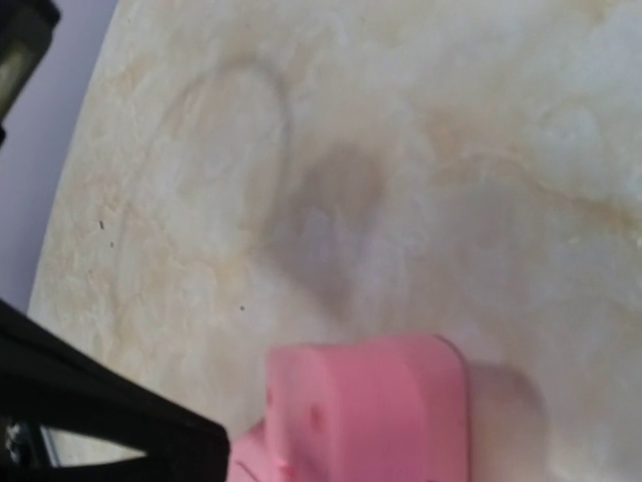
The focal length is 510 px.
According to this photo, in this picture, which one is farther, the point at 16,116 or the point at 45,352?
the point at 16,116

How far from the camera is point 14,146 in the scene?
43.2 cm

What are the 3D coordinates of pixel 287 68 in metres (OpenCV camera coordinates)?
(-0.012, -0.073, 0.209)

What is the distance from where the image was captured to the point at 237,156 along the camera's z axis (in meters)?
0.228

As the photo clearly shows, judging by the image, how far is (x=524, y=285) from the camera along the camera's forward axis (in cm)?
12.8

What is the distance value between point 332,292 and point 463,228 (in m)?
0.055

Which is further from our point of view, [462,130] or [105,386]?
[462,130]

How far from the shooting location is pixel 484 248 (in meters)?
0.137

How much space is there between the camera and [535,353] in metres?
0.123

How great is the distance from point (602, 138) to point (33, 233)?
20.39 inches

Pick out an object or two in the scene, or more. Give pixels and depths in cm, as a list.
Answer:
- plug (367, 413): 10.8 cm

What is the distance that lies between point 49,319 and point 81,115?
0.182 metres

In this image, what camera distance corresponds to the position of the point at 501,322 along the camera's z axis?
0.431ft

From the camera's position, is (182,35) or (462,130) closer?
(462,130)

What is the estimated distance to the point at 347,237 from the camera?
17.5 centimetres

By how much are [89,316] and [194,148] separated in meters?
0.168

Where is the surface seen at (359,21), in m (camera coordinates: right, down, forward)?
(0.016, -0.082, 0.181)

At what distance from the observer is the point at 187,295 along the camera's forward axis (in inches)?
9.77
